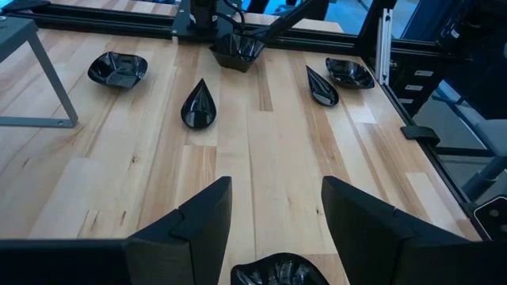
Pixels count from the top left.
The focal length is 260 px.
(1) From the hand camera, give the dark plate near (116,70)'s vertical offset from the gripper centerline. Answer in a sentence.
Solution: Viewed through the wrist-mounted camera, the dark plate near (116,70) is displaced vertically from the gripper's boresight by 2.7cm up.
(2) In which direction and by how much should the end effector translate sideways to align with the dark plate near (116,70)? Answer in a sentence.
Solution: The lateral shift required before the jaws line up with the dark plate near (116,70) is 23.6cm left.
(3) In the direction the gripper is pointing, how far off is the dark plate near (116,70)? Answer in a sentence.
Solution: To be level with the dark plate near (116,70), the gripper must still advance 33.2cm.
